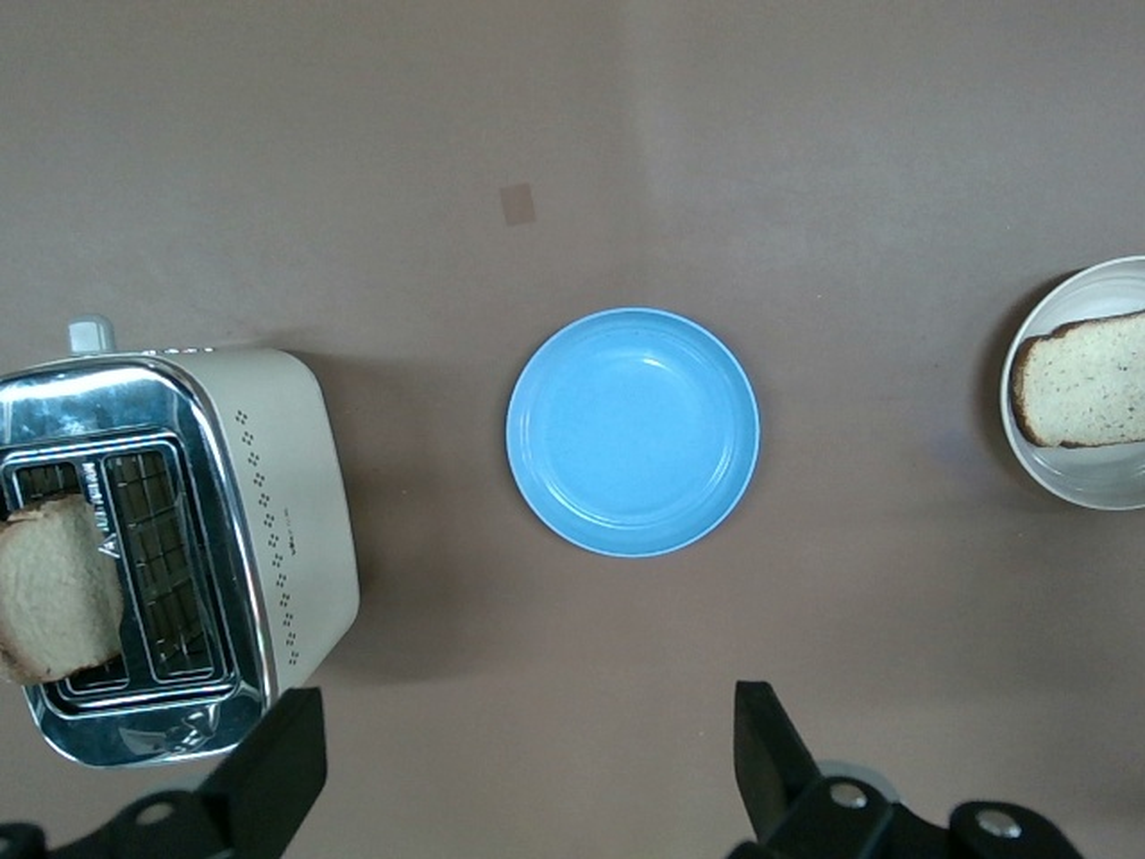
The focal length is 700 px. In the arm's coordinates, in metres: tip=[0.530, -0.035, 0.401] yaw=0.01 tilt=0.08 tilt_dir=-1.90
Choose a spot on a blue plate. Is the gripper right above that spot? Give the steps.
Blue plate: at (634, 416)
Going straight down, the gripper lands at: (578, 433)
Offset right in the image ≈ 0.044 m
Offset up in the image ≈ 0.013 m
Image right, in the arm's axes = (cos(yaw), sin(yaw)) = (cos(0.01), sin(0.01)) = (1.000, 0.010)
Image up, in the arm's axes = (-sin(yaw), cos(yaw)) = (-0.010, 1.000)
Move = offset right × image right + offset up × image up = 0.044 × (1.000, 0.010) + 0.013 × (-0.010, 1.000) = (0.044, 0.013) m
New position = tip + move = (0.530, -0.035) + (0.044, 0.013) = (0.574, -0.022) m
Length of the move = √(0.044² + 0.013²) = 0.046 m
Lined up (within 0.02 m)? 0.046 ≥ 0.02, so no
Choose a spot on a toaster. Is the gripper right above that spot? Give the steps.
Toaster: at (201, 455)
Going straight down, the gripper lands at: (578, 433)
Offset right in the image ≈ -0.210 m
Offset up in the image ≈ 0.018 m (measured parallel to the ground, though from here the point appears below the landing spot)
Image right, in the arm's axes = (cos(yaw), sin(yaw)) = (cos(0.01), sin(0.01)) = (1.000, 0.010)
Image up, in the arm's axes = (-sin(yaw), cos(yaw)) = (-0.010, 1.000)
Move = offset right × image right + offset up × image up = -0.210 × (1.000, 0.010) + 0.018 × (-0.010, 1.000) = (-0.210, 0.016) m
New position = tip + move = (0.530, -0.035) + (-0.210, 0.016) = (0.320, -0.019) m
Length of the move = √((-0.210)² + 0.016²) = 0.211 m
Lined up (within 0.02 m)? 0.211 ≥ 0.02, so no
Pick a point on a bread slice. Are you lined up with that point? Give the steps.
Bread slice: at (61, 595)
Going straight down, the gripper lands at: (578, 433)
Offset right in the image ≈ -0.292 m
Offset up in the image ≈ -0.059 m
Image right, in the arm's axes = (cos(yaw), sin(yaw)) = (cos(0.01), sin(0.01)) = (1.000, 0.010)
Image up, in the arm's axes = (-sin(yaw), cos(yaw)) = (-0.010, 1.000)
Move = offset right × image right + offset up × image up = -0.292 × (1.000, 0.010) + (-0.059) × (-0.010, 1.000) = (-0.291, -0.062) m
New position = tip + move = (0.530, -0.035) + (-0.291, -0.062) = (0.239, -0.097) m
Length of the move = √((-0.291)² + (-0.062)²) = 0.298 m
Lined up (within 0.02 m)? 0.298 ≥ 0.02, so no
